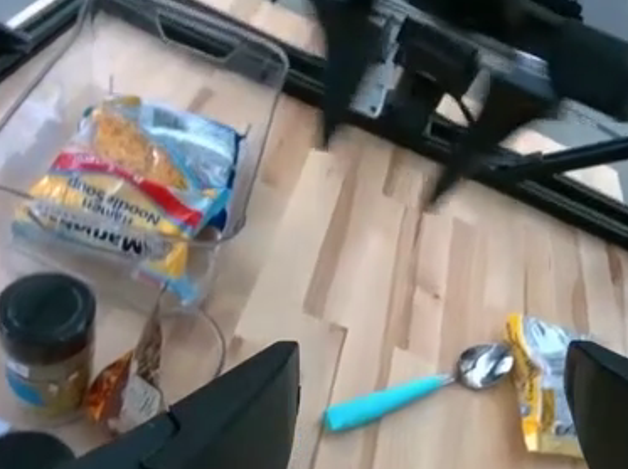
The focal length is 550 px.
Measured at the fingertips, my distance to the spice jar seen at (42, 306) is 241 mm.
In this camera frame, the fingers aim at the turquoise plastic handle seen at (351, 414) once they move down.
The lateral move that lines the hand up with the snack packet seen at (537, 338) is 127 mm to the right.
